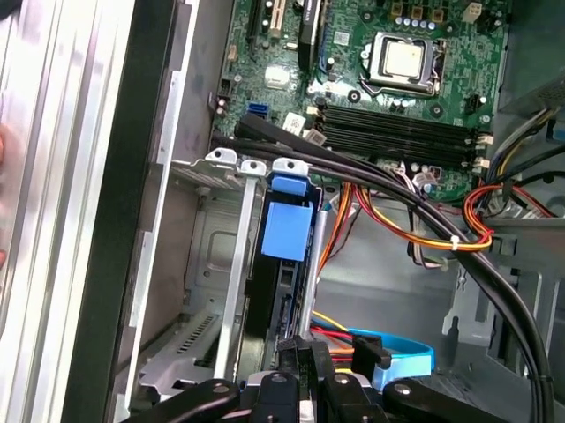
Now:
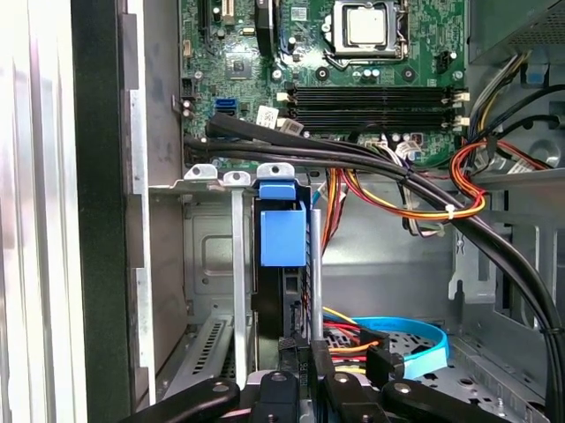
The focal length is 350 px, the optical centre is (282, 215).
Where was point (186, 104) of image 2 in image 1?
[221, 102]
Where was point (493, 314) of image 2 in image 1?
[485, 357]
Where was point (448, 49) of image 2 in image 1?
[478, 93]
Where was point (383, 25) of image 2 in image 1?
[419, 61]
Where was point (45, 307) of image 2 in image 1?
[51, 270]
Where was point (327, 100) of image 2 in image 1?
[354, 122]
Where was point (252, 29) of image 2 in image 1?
[295, 45]
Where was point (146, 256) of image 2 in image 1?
[156, 221]
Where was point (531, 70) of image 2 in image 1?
[559, 127]
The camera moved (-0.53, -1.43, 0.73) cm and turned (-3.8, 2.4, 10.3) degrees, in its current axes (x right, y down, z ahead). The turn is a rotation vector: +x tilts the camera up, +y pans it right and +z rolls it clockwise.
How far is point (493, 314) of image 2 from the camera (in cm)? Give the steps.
Same point in image 1: (485, 357)
Lens distortion: small
With the camera's turn undone = (485, 357) rotated by (3.8, -2.4, -10.3) degrees = (481, 293)
Disparity in y = 293 - 314 = -21 px
Pixels from centre = 293 - 215 = 78 px
Depth = (focal length * move down - pixels from centre * move ahead) / disparity = (350 * (-1.43) - 78 * 0.73) / (-21) = (-500.5 - 56.94) / (-21) = -557.44 / (-21) = 26.5 cm
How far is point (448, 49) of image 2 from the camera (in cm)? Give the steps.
Same point in image 1: (478, 93)
Lens distortion: small
With the camera's turn undone = (478, 93) rotated by (3.8, -2.4, -10.3) degrees = (438, 37)
Disparity in y = 37 - 49 = -12 px
Pixels from centre = 37 - 215 = -178 px
Depth = (focal length * move down - pixels from centre * move ahead) / disparity = (350 * (-1.43) - (-178) * 0.73) / (-12) = (-500.5 - (-129.94)) / (-12) = -370.56 / (-12) = 30.9 cm
